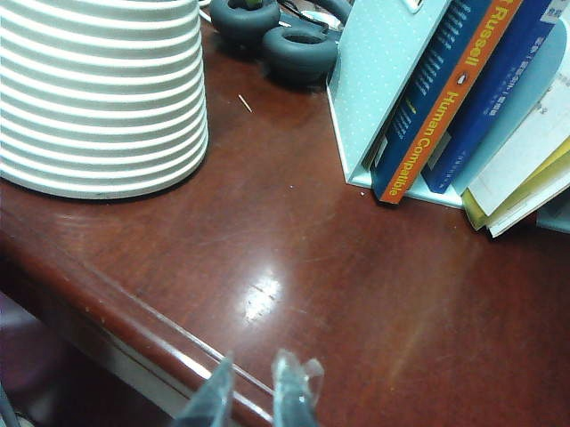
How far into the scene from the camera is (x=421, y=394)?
0.242m

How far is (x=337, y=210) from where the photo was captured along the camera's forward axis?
336 millimetres

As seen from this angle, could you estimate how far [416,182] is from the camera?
396 mm

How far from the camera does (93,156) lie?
9.71 inches

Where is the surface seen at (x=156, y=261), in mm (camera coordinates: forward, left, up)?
(249, 84, -29)

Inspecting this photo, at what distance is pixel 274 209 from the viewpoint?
1.028 feet

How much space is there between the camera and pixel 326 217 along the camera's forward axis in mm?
326

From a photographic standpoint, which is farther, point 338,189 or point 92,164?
point 338,189

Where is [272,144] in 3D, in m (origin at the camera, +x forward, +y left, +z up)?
(0.374, 0.018, 0.065)

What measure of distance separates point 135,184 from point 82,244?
5.1 cm

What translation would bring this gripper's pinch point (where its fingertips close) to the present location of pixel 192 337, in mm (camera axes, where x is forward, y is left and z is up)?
(127, 45, -30)

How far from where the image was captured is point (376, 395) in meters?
0.232

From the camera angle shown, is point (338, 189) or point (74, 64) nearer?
point (74, 64)

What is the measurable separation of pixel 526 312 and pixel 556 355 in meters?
0.036

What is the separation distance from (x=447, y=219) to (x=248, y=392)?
0.251 metres

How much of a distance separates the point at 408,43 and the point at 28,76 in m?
0.252

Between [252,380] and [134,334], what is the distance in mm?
67

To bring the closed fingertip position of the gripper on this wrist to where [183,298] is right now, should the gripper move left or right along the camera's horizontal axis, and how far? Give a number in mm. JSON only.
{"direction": "left", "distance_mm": 55}

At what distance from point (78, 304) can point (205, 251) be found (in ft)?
0.256

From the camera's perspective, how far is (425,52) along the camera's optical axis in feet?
0.983

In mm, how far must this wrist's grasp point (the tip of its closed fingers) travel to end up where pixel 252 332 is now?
145

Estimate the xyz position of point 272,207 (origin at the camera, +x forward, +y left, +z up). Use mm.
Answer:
(314, 16, 5)

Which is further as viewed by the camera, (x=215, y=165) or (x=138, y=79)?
(x=215, y=165)

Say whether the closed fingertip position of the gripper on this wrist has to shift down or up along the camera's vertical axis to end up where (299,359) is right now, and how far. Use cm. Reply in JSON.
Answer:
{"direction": "down", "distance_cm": 4.6}

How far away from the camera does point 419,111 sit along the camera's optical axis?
0.307 m
